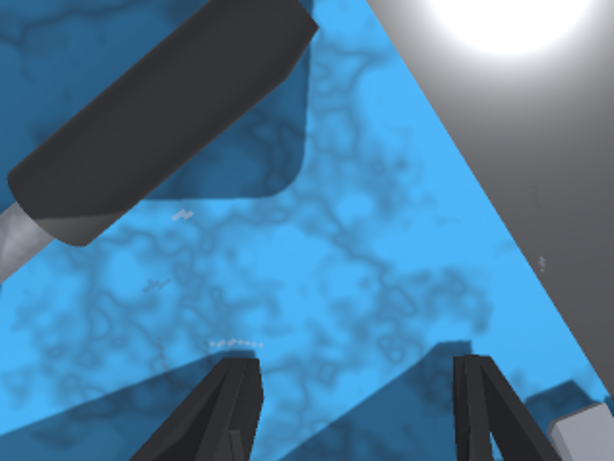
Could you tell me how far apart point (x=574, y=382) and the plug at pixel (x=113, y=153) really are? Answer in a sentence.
The direct distance between point (x=574, y=382) and the plug at pixel (x=113, y=153) works out to 73 millimeters.

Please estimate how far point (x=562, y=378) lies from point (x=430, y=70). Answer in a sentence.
Point (x=562, y=378) and point (x=430, y=70) are 50 millimeters apart.

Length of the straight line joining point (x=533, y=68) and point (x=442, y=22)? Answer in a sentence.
Going straight from point (x=533, y=68) to point (x=442, y=22) covers 14 millimeters.

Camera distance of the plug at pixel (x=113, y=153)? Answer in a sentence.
The camera sees the plug at pixel (x=113, y=153) at a depth of 96 millimeters.

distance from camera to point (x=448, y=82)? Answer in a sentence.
The z-distance from the camera to point (x=448, y=82) is 105 millimeters.

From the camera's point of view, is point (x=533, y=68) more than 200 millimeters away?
Nope

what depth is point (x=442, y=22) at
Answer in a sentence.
Seen from the camera, point (x=442, y=22) lies at a depth of 103 millimeters.

